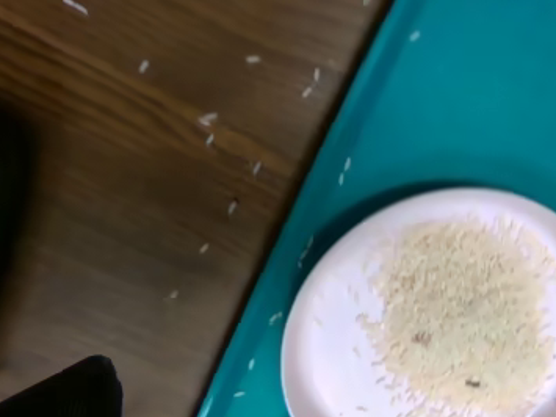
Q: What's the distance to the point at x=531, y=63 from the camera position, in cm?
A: Roughly 24.6 cm from the viewpoint.
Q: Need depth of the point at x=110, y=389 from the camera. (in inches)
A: It's roughly 3.9 in from the lens.
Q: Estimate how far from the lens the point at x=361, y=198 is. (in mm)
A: Depth: 264 mm.
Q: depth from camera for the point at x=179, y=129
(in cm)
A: Approximately 25.9 cm.
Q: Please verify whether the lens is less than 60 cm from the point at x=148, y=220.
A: Yes
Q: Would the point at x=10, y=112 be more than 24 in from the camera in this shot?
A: No
